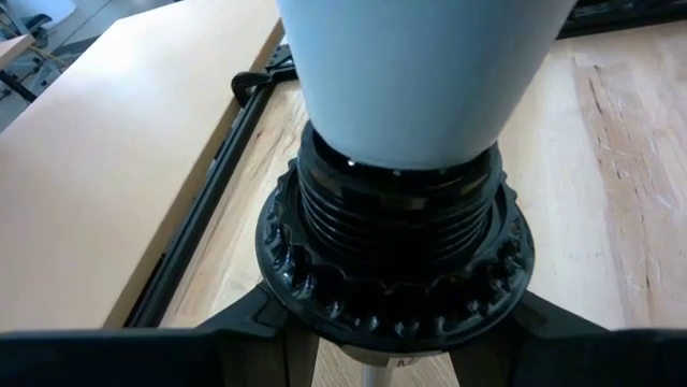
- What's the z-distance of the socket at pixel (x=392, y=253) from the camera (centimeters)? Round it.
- Approx. 6 cm.
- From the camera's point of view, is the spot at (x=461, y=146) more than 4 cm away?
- Yes.
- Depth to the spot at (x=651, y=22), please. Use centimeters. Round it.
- Approx. 40 cm.
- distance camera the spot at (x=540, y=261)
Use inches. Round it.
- Approx. 11 in.
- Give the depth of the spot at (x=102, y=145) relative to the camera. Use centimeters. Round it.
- Approx. 66 cm.
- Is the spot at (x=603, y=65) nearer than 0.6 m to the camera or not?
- Yes.
